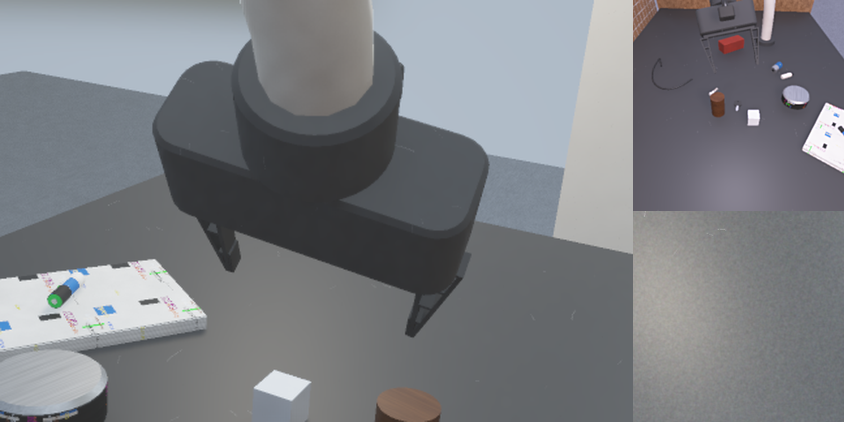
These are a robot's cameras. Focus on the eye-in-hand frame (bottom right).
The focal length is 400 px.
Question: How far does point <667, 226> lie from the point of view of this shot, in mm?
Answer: The depth of point <667, 226> is 460 mm.

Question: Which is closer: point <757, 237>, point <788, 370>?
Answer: Looking at point <757, 237> and point <788, 370>, the camera sits closer to point <788, 370>.

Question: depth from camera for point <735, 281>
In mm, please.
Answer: As far as I can tell, point <735, 281> is 384 mm from the camera.

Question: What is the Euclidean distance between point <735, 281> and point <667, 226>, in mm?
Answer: The real-world distance between point <735, 281> and point <667, 226> is approximately 128 mm.

